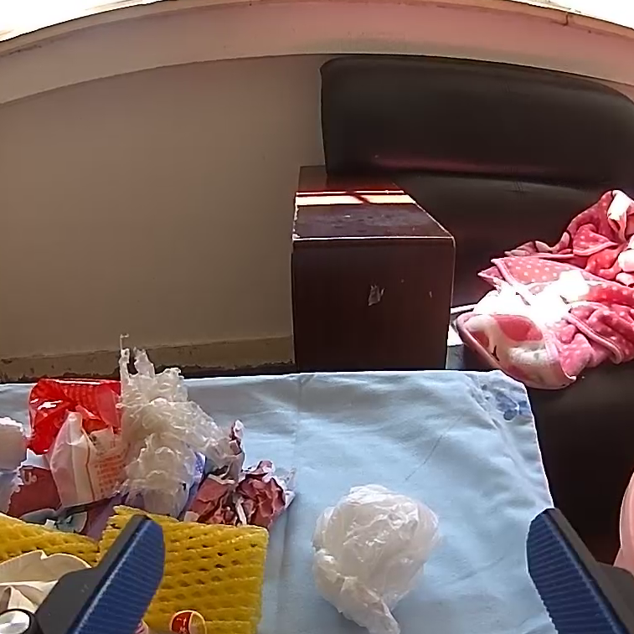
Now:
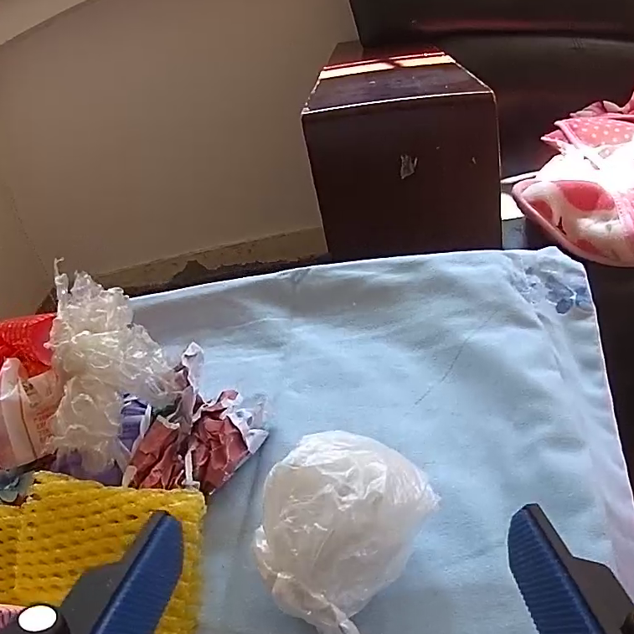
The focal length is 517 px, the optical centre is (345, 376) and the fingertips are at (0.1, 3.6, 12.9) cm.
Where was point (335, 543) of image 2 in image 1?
[388, 553]
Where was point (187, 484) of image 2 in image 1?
[243, 526]
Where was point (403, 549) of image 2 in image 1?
[421, 568]
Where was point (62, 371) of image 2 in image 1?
[139, 428]
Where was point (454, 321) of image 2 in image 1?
[431, 421]
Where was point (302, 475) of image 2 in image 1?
[360, 509]
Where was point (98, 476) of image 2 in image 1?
[170, 514]
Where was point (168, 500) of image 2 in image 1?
[241, 533]
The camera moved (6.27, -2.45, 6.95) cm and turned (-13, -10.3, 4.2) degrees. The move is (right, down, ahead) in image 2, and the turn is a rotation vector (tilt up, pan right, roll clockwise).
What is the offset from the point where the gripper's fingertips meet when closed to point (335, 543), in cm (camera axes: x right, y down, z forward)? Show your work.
Same point in image 1: (388, 553)
Lens distortion: small
Corrected for the turn = (388, 553) rotated by (13, 10.3, -4.2) degrees = (488, 426)
Parallax in x = 488 - 335 = 153 px
Pixels from centre = 488 - 345 = 143 px
Depth = (focal length × move right - pixels from centre × move ahead) / parallax = (517 × 6.27 - 143 × 6.95) / 153 = (3241.59 - 993.85) / 153 = 2247.74 / 153 = 14.7 cm
Right of the camera ≈ -0.3 cm
Down from the camera ≈ 4.9 cm
Offset = (right, down, depth) - fingertips = (-0.3, 4.9, 14.7) - (0.1, 3.6, 12.9) = (-0.4, 1.3, 1.8) cm
Would closing now pinch that exact spot? maybe
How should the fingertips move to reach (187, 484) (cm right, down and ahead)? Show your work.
Same point in image 1: (243, 526)
Lens distortion: small
Corrected for the turn = (243, 526) rotated by (13, 10.3, -4.2) degrees = (346, 406)
Parallax in x = 346 - 187 = 159 px
Pixels from centre = 346 - 345 = 1 px
Depth = (focal length × move right - pixels from centre × move ahead) / parallax = (517 × 6.27 - 1 × 6.95) / 159 = (3241.59 - 6.95) / 159 = 3234.64 / 159 = 20.3 cm
Right of the camera ≈ -6.6 cm
Down from the camera ≈ 4.5 cm
Offset = (right, down, depth) - fingertips = (-6.6, 4.5, 20.3) - (0.1, 3.6, 12.9) = (-6.7, 0.9, 7.4) cm
Would closing now pinch that exact spot? no
